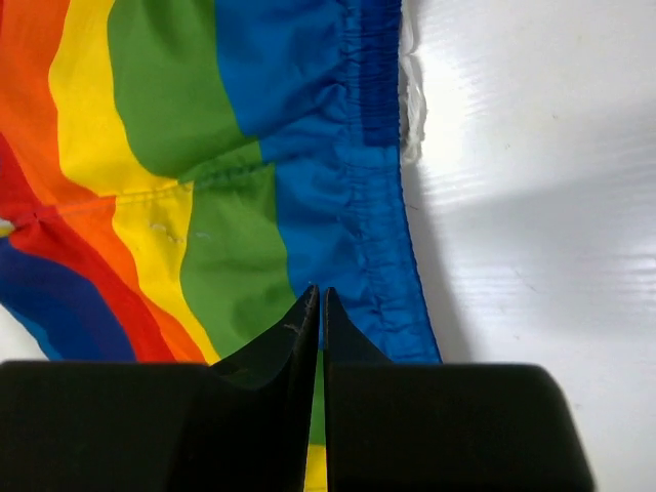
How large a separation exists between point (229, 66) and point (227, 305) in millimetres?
119

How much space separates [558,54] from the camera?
0.166 m

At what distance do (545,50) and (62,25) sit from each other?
245mm

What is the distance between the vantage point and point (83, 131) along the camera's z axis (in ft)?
0.753

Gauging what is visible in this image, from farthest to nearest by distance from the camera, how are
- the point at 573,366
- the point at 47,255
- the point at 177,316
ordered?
the point at 47,255 → the point at 177,316 → the point at 573,366

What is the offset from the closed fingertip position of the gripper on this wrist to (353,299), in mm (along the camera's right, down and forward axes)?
(14, 10, 59)

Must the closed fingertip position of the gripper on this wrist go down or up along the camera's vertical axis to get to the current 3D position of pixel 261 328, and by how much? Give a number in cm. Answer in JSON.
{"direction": "down", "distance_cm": 2.6}

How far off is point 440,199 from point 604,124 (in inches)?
3.04

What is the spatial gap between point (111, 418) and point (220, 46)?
180mm

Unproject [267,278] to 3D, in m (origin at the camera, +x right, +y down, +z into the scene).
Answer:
(-0.037, 0.018, 0.211)

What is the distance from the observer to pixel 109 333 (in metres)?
0.375

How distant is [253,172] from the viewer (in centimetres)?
21.4

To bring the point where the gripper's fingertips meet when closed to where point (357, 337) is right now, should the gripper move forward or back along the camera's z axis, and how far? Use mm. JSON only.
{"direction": "back", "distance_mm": 53}

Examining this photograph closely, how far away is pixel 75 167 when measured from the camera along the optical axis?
0.816ft

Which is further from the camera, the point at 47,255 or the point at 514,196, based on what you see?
the point at 47,255

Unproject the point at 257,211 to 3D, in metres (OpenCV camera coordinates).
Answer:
(-0.041, -0.016, 0.209)

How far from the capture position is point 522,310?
0.689 ft

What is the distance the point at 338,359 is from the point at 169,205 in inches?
7.85

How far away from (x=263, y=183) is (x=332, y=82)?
0.062 m

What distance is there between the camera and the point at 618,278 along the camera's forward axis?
185mm

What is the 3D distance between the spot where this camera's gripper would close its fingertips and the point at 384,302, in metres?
0.066

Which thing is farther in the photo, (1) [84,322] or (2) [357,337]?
(1) [84,322]

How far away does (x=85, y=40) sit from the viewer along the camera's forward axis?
208 millimetres

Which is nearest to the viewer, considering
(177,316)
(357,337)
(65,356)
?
(357,337)

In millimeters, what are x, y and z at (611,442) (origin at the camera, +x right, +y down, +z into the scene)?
(147, 107, 213)

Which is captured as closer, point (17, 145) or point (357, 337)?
point (357, 337)

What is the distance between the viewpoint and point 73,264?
0.340 metres
